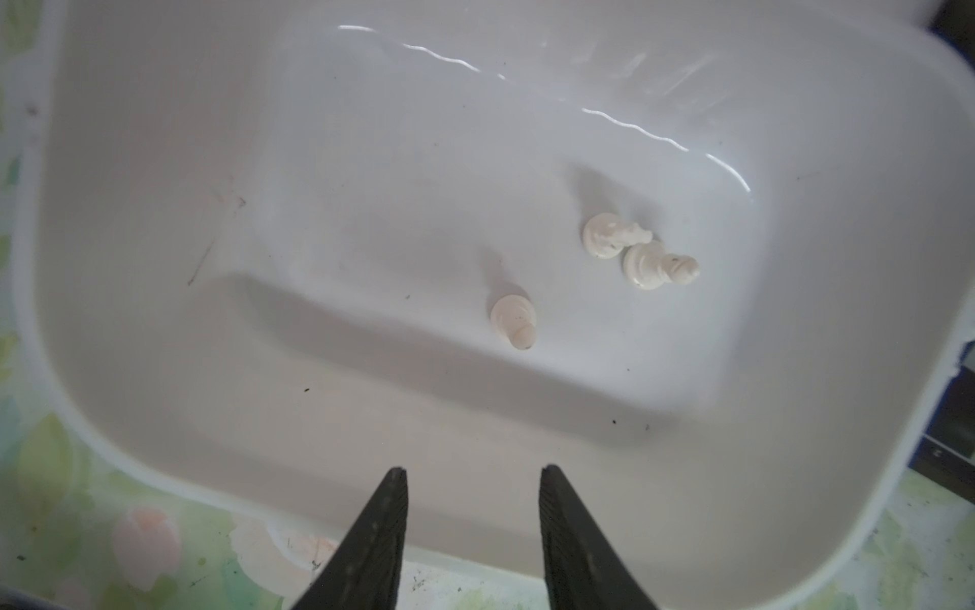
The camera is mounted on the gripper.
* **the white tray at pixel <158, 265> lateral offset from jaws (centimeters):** left: 11
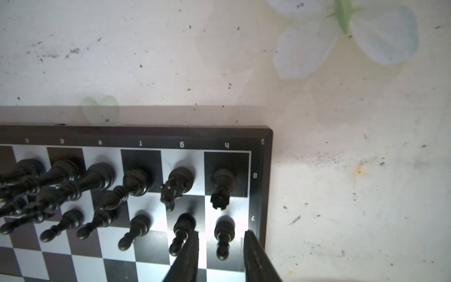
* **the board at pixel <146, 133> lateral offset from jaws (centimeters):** left: 5
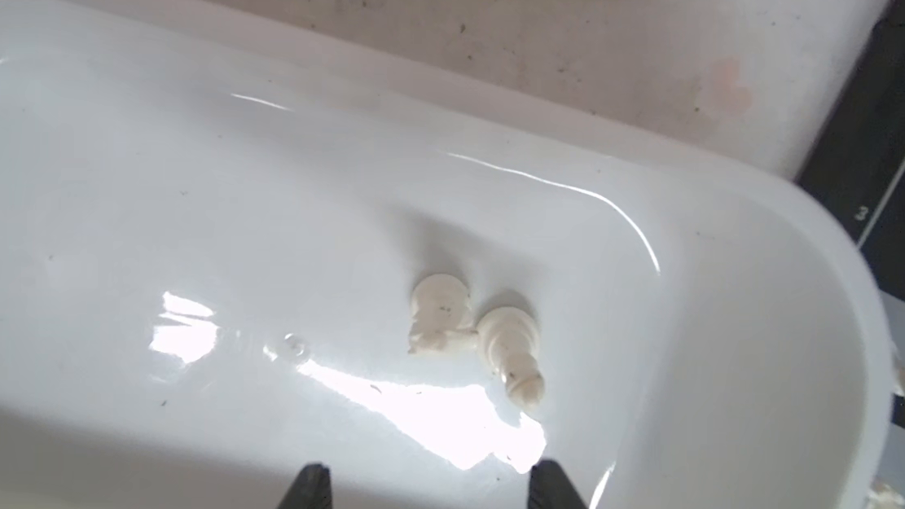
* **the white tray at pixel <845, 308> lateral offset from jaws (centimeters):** right: 8
